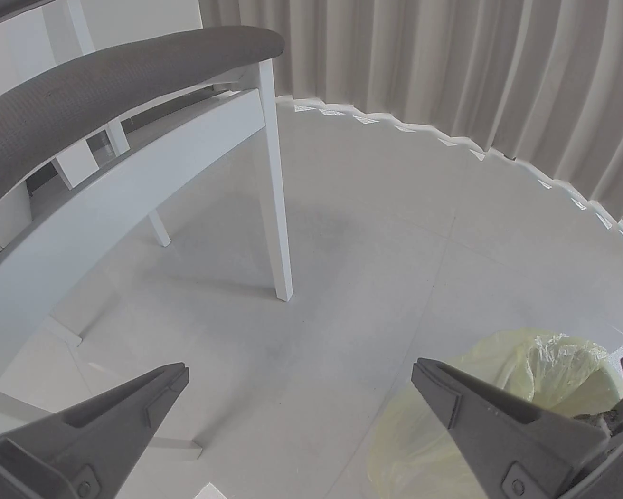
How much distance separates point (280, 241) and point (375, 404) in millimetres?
315

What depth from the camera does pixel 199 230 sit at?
0.637 metres

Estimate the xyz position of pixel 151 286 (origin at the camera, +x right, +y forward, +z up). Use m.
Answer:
(-0.379, 0.510, -0.090)

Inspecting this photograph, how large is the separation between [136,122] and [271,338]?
5.394ft

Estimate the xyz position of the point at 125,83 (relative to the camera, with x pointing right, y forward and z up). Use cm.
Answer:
(-8.5, 8.1, 7.8)

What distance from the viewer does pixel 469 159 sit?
956 millimetres

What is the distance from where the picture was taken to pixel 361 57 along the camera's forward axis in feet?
3.365

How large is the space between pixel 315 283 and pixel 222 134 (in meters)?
0.394

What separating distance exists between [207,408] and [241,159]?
32.95 inches

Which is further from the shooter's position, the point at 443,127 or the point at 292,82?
the point at 292,82

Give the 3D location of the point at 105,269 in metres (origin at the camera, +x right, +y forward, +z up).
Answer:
(-0.557, 0.535, -0.058)

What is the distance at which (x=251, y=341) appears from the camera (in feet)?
1.442

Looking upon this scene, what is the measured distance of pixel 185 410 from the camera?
13.65 inches

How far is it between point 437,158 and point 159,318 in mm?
1110

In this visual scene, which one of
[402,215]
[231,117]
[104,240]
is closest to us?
[104,240]

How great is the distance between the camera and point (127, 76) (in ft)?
0.266

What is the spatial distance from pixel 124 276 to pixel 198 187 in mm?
398

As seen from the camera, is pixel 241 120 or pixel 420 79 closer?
pixel 241 120

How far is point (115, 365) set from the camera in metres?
0.377

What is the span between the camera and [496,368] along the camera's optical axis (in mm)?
189

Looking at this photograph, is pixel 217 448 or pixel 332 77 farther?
pixel 332 77

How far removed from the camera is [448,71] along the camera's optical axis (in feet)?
2.925

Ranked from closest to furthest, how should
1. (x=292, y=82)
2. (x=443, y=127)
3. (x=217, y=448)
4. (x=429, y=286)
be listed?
(x=217, y=448) → (x=429, y=286) → (x=443, y=127) → (x=292, y=82)
